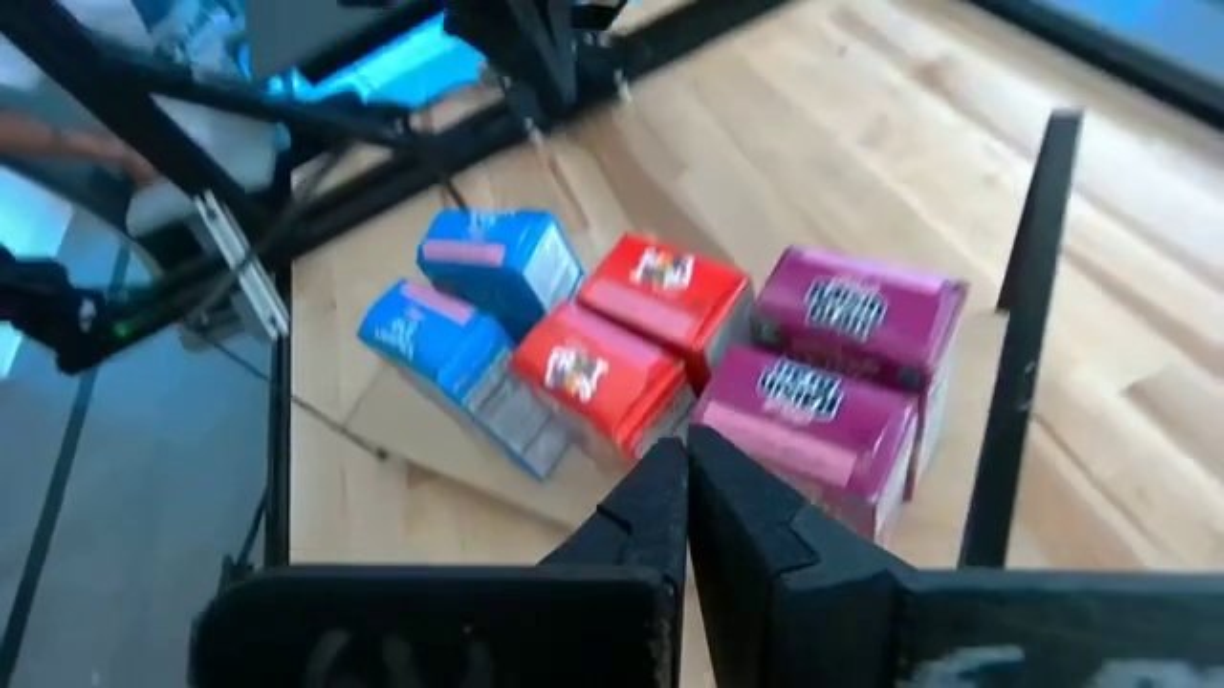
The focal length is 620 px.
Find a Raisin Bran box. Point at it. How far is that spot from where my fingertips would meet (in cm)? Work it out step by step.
Where the fingertips would meet: pixel (684, 449), depth ≈ 10.9 cm
Raisin Bran box: pixel (660, 289), depth ≈ 27.3 cm
Ahead = object depth - fingertip depth = 27.3 - 10.9 = 16.4 cm
Right of the fingertips ≈ 0.6 cm
Down from the fingertips ≈ -4.3 cm
Total distance = √(ahead² + right² + down²) = √(16.4² + 0.6² + (-4.3)²) = 17.0 cm
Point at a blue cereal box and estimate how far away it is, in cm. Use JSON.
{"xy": [448, 344], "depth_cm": 29.3}
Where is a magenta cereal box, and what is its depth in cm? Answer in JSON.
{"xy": [827, 427], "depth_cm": 21.1}
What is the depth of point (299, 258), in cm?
68.5
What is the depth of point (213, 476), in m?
1.794
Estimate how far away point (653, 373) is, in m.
0.249
